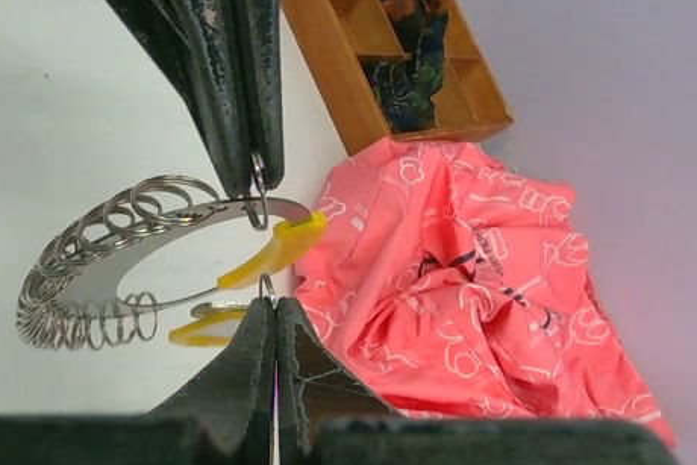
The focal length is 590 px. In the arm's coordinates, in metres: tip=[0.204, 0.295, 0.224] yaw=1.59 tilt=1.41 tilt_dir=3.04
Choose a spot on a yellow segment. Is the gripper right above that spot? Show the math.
Yellow segment: pixel (293, 238)
Where the gripper would land: (23, 429)
Gap right in the picture ≈ 0.007 m
Gap up in the picture ≈ 0.023 m
Picture right, in the arm's axes = (cos(yaw), sin(yaw)) = (cos(1.59), sin(1.59)) = (-0.019, 1.000)
Picture up, in the arm's axes = (-sin(yaw), cos(yaw)) = (-1.000, -0.019)
Move = gap right · picture right + gap up · picture up = 0.007 · (-0.019, 1.000) + 0.023 · (-1.000, -0.019) = (-0.023, 0.007) m
Target = tip + move = (0.204, 0.295) + (-0.023, 0.007) = (0.181, 0.302) m
Length of the move = √((-0.023)² + 0.007²) = 0.024 m
Lined up (within 0.02 m)? 0.024 ≥ 0.02, so no
